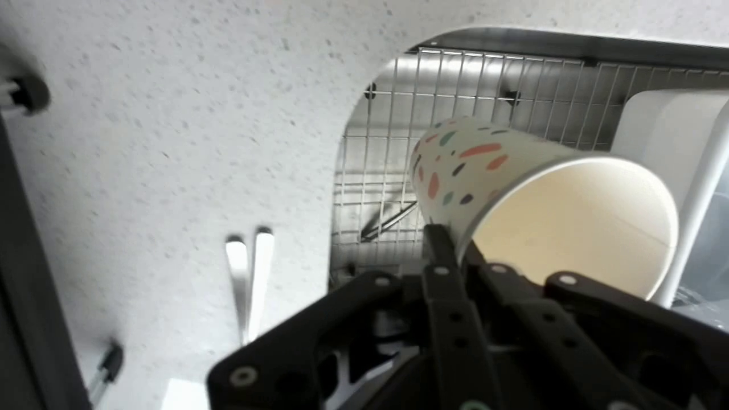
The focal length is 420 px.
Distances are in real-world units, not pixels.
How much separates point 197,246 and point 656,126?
1.695 feet

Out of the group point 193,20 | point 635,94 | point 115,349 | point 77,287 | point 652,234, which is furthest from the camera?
point 635,94

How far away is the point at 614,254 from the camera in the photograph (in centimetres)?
18.2

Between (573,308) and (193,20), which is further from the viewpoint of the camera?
(193,20)

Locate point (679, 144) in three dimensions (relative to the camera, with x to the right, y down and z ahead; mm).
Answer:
(339, -67, 454)

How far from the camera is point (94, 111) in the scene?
24.3cm

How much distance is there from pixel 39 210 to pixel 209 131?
11.5 cm

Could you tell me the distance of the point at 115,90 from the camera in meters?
0.241

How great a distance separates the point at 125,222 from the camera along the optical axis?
0.271m

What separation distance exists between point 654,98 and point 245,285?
52.2 centimetres

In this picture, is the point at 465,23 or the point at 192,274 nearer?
the point at 465,23

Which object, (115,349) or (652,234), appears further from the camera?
(115,349)

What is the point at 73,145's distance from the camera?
247 millimetres

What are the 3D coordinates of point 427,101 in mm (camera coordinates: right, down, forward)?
(73, -128, 508)

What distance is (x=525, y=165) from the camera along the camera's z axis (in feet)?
0.478

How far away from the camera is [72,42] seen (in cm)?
22.7

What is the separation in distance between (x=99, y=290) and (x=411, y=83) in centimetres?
37.3

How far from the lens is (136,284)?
29.0 centimetres

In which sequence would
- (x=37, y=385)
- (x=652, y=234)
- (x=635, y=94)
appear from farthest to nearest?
(x=635, y=94)
(x=37, y=385)
(x=652, y=234)

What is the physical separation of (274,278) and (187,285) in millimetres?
60

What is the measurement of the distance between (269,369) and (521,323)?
0.057 m

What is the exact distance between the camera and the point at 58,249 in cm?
26.9

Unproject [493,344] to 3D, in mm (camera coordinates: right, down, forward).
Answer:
(34, 37, 112)
